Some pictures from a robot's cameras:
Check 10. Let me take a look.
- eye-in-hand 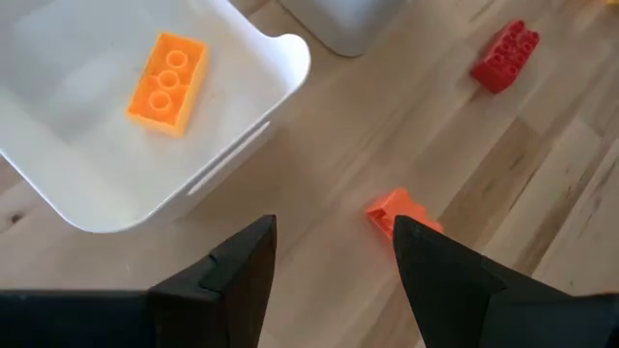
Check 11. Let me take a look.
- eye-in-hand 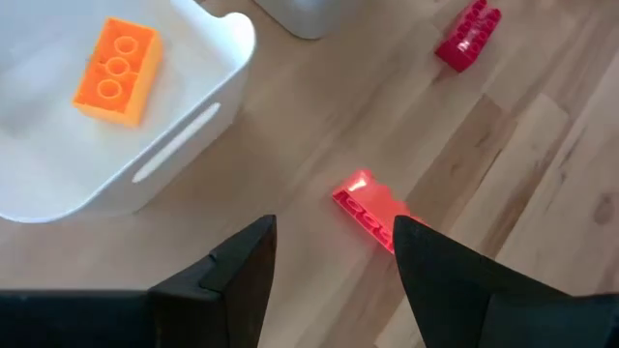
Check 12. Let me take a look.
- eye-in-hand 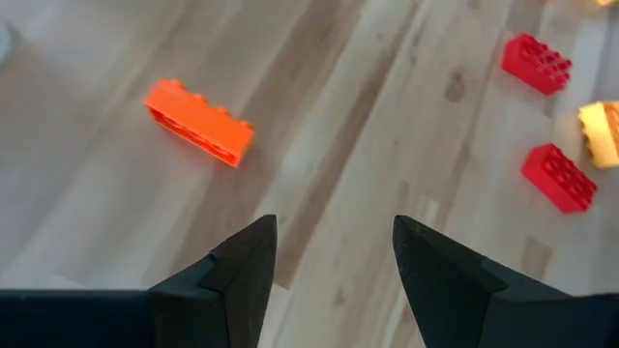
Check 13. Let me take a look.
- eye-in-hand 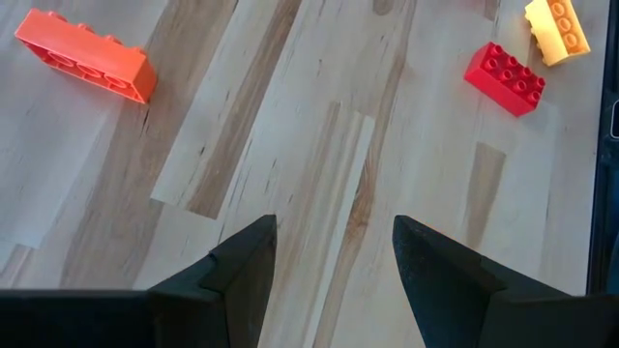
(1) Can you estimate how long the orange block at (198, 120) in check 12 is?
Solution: About 6.6 centimeters.
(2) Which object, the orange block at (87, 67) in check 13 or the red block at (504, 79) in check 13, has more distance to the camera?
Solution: The red block.
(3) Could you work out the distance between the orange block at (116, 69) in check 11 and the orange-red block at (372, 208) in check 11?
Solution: About 18.8 centimeters.
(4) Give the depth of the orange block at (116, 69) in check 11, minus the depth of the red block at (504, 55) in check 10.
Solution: -7.3 centimeters.
